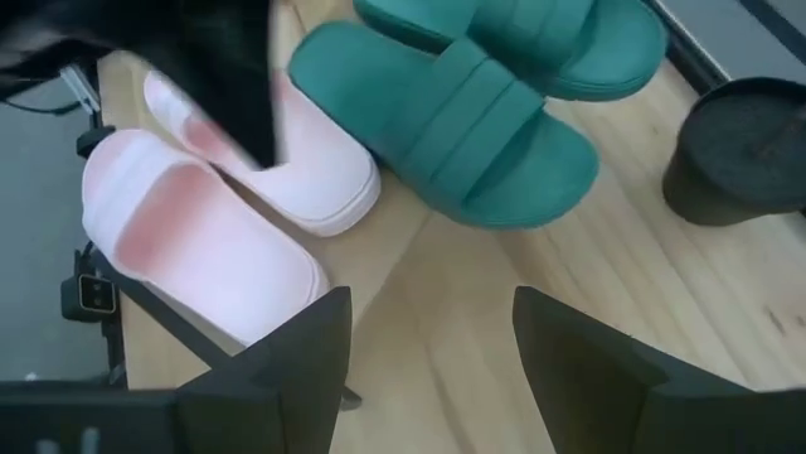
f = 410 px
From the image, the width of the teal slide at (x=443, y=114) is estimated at 10 cm.
